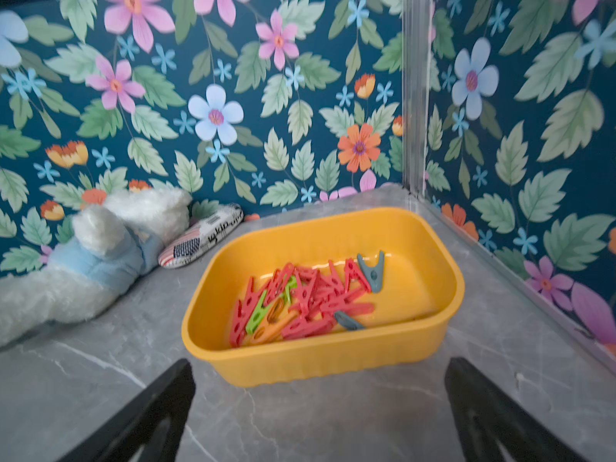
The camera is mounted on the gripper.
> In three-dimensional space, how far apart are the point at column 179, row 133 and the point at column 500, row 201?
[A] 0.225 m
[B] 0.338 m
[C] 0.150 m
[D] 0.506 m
D
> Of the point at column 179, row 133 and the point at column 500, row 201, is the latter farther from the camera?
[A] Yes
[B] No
B
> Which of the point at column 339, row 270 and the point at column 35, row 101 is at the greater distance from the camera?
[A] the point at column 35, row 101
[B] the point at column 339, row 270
A
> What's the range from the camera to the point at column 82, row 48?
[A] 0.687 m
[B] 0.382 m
B
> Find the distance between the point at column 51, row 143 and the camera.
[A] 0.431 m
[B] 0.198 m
A
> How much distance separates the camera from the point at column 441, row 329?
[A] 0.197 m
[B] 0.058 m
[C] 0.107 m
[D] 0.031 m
A
